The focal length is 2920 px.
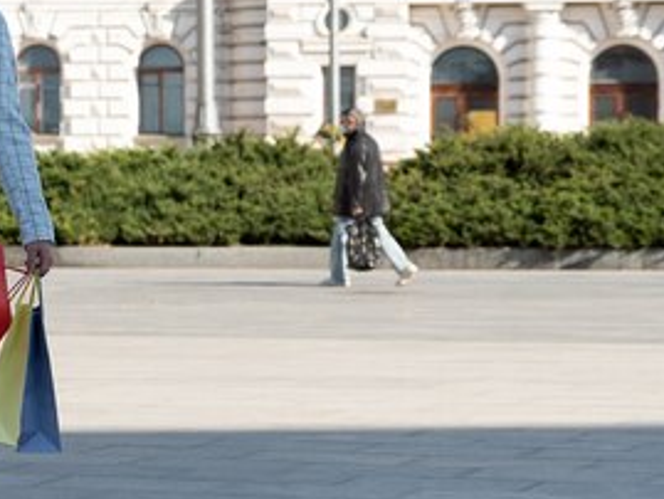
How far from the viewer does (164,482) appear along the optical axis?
10.5 meters

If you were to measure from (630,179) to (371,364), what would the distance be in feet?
73.9

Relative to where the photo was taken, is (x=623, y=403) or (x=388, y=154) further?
(x=388, y=154)

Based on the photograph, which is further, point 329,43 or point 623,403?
point 329,43

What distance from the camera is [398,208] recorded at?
39.3m

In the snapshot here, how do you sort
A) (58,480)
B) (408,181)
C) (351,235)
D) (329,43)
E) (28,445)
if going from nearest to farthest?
(28,445)
(58,480)
(351,235)
(408,181)
(329,43)

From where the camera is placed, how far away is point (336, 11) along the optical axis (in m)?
60.1

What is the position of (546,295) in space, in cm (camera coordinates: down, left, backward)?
(44, -208, -2852)

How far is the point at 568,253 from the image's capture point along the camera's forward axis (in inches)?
1522

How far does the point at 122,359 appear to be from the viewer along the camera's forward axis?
17641mm

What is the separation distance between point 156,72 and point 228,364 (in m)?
47.7

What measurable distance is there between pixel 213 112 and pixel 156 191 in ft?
4.90

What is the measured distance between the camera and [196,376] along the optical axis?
1604 centimetres

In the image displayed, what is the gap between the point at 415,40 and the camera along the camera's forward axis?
62.5 metres

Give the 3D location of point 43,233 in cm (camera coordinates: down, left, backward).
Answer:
(-4, 81, -818)

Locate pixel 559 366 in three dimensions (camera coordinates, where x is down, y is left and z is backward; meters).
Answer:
(0.67, -1.29, -16.74)

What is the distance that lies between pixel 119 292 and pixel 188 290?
931mm

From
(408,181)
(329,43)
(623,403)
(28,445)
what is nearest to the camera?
(28,445)

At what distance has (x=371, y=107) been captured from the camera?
203 ft

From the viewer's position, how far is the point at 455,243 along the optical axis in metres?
39.0

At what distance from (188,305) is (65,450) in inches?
579

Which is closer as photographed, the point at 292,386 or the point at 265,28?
the point at 292,386

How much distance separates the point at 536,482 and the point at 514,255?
28.2m
